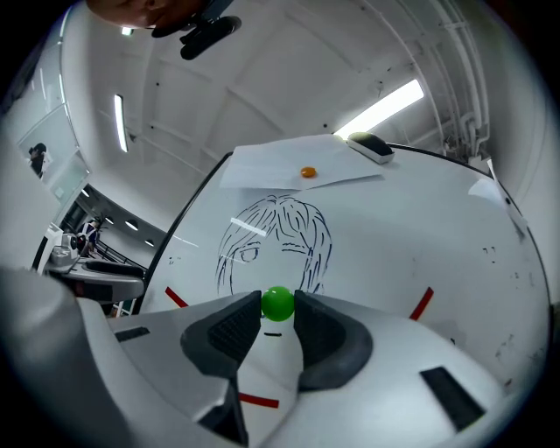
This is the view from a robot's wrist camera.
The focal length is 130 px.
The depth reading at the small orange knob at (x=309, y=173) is 23.6 centimeters.
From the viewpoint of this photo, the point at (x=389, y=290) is 10.9 centimeters away.
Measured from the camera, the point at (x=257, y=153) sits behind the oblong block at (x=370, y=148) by 7.2 centimeters.
